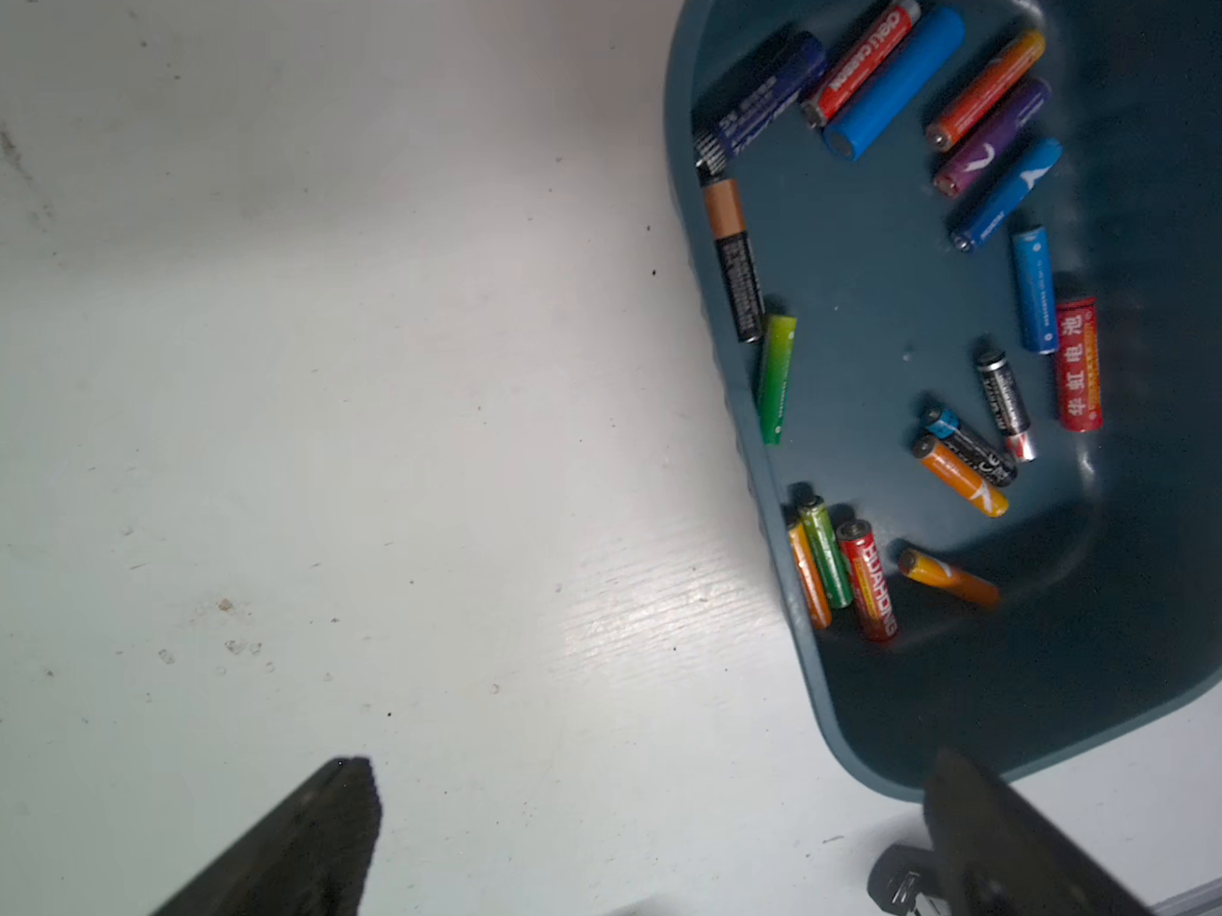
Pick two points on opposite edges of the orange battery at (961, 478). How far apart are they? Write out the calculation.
Actual size ≈ 4.5 cm
Opposite edges: (917, 440), (1002, 514)
Size in pixels = √((1002 − 917)² + (514 − 440)²) = 113 px
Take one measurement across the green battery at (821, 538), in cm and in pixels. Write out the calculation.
Actual size ≈ 4.5 cm
Opposite edges: (808, 499), (846, 607)
Size in pixels = √((846 − 808)² + (607 − 499)²) = 114 px
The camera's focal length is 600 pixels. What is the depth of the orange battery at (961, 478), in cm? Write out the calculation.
Distance = focal length × actual size ÷ size in pixels = 600 × 4.5 ÷ 113 = 23.9 cm
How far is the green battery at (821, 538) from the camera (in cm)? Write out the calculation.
Distance = focal length × actual size ÷ size in pixels = 600 × 4.5 ÷ 114 = 23.7 cm
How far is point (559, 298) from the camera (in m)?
0.20
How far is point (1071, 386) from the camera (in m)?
0.23
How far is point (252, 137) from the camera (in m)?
0.18
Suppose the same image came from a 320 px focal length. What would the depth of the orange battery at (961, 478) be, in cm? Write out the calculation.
Distance = focal length × actual size ÷ size in pixels = 320 × 4.5 ÷ 113 = 12.7 cm
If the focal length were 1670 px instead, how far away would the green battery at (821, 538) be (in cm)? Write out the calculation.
Distance = focal length × actual size ÷ size in pixels = 1670 × 4.5 ÷ 114 = 65.9 cm
